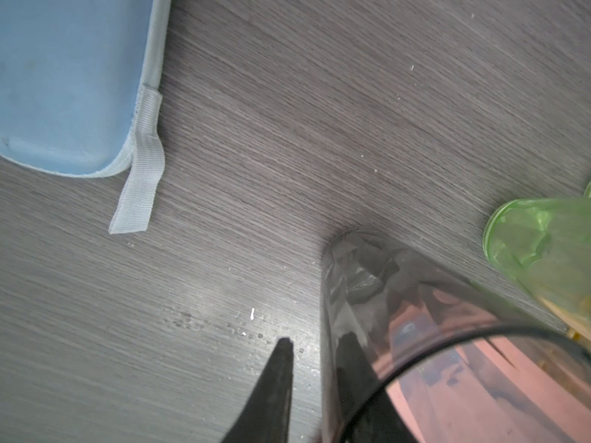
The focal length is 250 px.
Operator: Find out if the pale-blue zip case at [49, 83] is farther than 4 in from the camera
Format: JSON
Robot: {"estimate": true}
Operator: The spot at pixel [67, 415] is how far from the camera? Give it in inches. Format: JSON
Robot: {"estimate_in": 8.8}
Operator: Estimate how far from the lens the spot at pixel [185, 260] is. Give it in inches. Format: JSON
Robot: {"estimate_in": 7.7}
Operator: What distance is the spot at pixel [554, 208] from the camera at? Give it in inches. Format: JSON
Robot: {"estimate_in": 5.8}
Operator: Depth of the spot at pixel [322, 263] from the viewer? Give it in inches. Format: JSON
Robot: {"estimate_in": 7.8}
